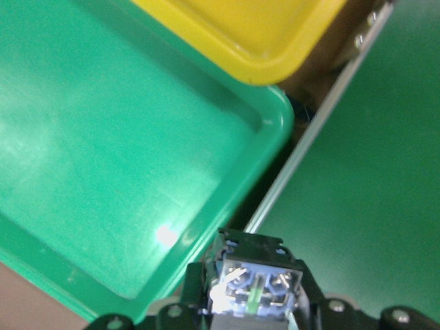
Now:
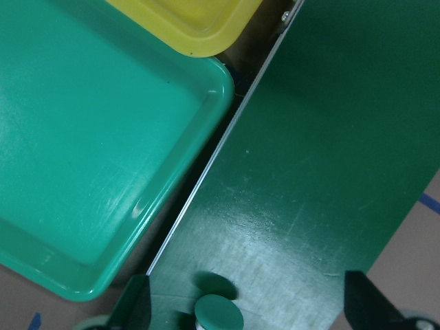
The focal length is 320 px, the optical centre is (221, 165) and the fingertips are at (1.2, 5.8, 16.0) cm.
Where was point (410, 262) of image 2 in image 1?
out of view
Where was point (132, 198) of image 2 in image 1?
[179, 229]
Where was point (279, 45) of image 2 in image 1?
[353, 72]
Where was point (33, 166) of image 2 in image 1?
[81, 192]
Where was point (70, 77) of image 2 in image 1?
[123, 103]
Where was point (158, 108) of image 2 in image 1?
[210, 138]
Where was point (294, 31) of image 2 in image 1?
[373, 58]
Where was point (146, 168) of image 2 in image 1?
[194, 199]
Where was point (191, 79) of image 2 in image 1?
[247, 107]
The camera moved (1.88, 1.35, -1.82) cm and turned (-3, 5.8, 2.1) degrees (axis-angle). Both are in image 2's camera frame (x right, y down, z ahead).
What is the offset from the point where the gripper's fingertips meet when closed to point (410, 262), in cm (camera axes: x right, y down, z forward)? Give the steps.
In image 1: out of view, so can't triangulate
Estimated depth ≈ 33.0 cm
Right of the camera = (x - centre x) * depth / focal length = (410 - 221) * 33.0 / 320 = 19.5 cm
Down from the camera = (y - centre y) * depth / focal length = (262 - 165) * 33.0 / 320 = 10.0 cm
Offset = (right, down, depth) - fingertips = (19.5, 10.0, 33.0) - (1.2, 5.8, 16.0) = (18.3, 4.2, 17.0) cm
Would closing now pinch that exact spot? no
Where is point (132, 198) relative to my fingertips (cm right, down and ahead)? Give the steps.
In image 1: (179, 229)
Lens distortion: small
Corrected for the turn = (179, 229) rotated by (3, -5.8, -2.1) degrees = (148, 215)
Disparity in y = 215 - 198 = 17 px
Pixels from centre = 215 - 165 = 50 px
Depth = (focal length * move down - pixels from centre * move ahead) / disparity = (320 * 1.35 - 50 * (-1.82)) / 17 = (432 - (-91)) / 17 = 523 / 17 = 30.8 cm
Right of the camera = (x - centre x) * depth / focal length = (132 - 221) * 30.8 / 320 = -8.6 cm
Down from the camera = (y - centre y) * depth / focal length = (198 - 165) * 30.8 / 320 = 3.2 cm
Offset = (right, down, depth) - fingertips = (-8.6, 3.2, 30.8) - (1.2, 5.8, 16.0) = (-9.8, -2.6, 14.8) cm
Would closing now pinch that exact spot? no
